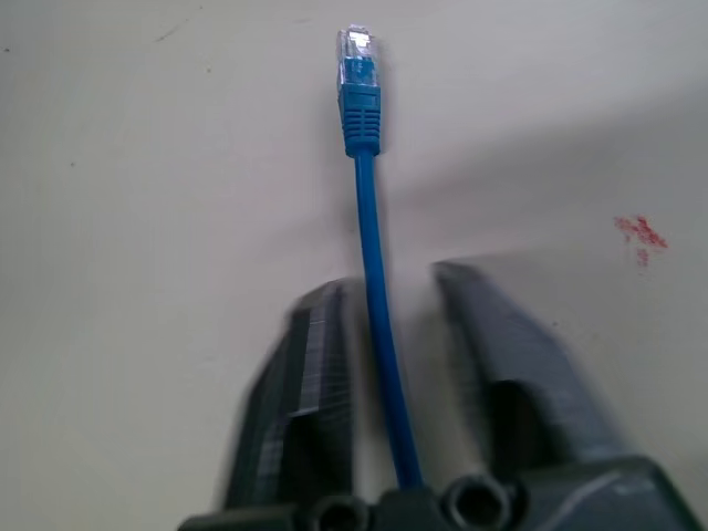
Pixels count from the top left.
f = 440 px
Depth reading at the surface at column 241, row 198?
A) 240 mm
B) 123 mm
-> B
What is the distance between the camera and the surface at column 198, row 366?
A) 244 mm
B) 26 mm
C) 116 mm
D) 55 mm
-> C
Tell me the distance between the camera and the surface at column 537, row 111.
A) 69 mm
B) 111 mm
C) 282 mm
D) 176 mm
-> B
How far off is the surface at column 404, row 297 from whoever took this picture?
A) 31 mm
B) 57 mm
C) 106 mm
D) 195 mm
-> C
